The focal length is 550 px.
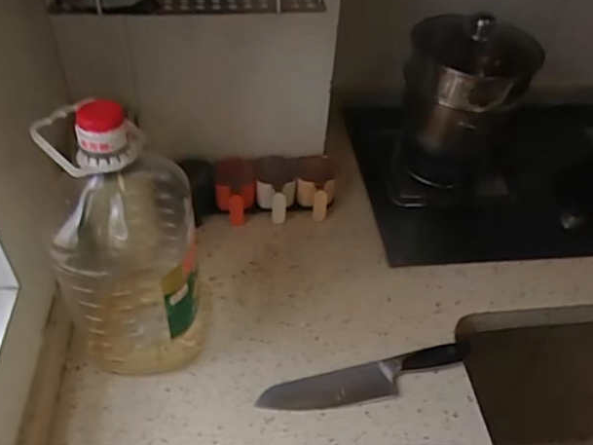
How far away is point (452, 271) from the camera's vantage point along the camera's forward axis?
2.776ft

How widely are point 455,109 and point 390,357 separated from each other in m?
0.39

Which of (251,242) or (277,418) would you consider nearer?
(277,418)

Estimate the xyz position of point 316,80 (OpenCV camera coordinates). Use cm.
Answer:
(3.0, -20.8, 80.4)

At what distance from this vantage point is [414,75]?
2.821ft

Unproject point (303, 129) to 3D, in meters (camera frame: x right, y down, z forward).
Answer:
(0.011, -0.154, 0.902)

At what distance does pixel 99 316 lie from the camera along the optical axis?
0.60m

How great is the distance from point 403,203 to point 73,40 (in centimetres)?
55.9

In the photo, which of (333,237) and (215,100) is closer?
(215,100)

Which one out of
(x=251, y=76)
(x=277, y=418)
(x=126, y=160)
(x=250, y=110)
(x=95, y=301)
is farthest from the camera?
(x=250, y=110)

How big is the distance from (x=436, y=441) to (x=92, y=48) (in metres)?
0.66

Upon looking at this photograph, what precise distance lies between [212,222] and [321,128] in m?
0.24

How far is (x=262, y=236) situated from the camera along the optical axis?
875 millimetres

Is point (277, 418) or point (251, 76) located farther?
point (251, 76)

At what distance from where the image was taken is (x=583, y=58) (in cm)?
112.2

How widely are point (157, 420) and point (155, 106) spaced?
17.24 inches

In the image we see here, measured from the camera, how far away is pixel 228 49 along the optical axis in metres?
0.67

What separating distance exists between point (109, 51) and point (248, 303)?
0.39 metres

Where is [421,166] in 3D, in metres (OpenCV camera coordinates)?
(0.215, -0.096, 0.940)

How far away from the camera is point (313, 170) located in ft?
3.06

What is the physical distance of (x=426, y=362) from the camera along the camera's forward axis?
71.4cm

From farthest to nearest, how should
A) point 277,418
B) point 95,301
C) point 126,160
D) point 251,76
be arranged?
point 251,76
point 277,418
point 95,301
point 126,160

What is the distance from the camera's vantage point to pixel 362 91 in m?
1.12
